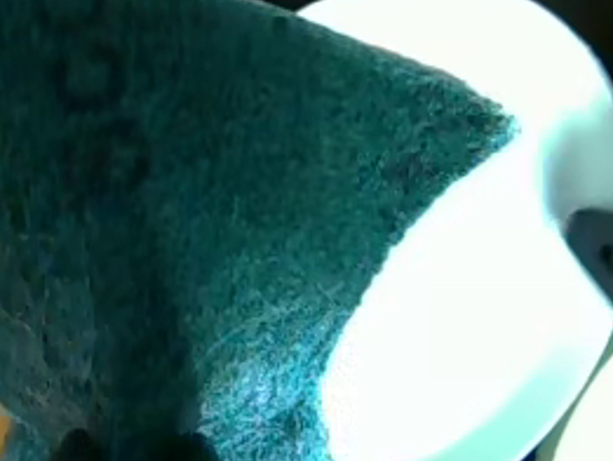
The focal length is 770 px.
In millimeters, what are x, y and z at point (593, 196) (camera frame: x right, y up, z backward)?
(95, 12, -289)

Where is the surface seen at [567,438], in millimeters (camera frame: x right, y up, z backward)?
(94, -77, -315)

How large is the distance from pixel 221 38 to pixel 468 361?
0.745ft

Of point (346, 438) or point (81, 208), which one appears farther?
point (346, 438)

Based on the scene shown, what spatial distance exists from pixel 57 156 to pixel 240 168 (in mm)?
22

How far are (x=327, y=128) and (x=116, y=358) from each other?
0.124 feet

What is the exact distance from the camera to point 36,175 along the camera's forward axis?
0.09 m

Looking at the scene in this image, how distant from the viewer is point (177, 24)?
0.291 ft

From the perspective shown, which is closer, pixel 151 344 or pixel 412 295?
pixel 151 344

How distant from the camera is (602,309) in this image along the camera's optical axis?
30.1 centimetres

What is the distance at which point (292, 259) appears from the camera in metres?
0.10

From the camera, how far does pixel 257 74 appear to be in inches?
3.57

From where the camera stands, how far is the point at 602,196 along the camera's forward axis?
0.949ft

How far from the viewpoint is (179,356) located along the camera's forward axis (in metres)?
0.09

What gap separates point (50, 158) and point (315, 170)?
1.26 inches

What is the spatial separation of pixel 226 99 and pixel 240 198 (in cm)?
1.2

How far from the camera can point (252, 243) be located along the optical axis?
0.308 feet

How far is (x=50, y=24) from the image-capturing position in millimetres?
87

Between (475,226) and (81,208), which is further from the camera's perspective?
(475,226)

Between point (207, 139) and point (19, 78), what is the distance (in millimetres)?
24

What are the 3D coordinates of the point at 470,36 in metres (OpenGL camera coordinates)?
(0.048, 0.059, -0.246)
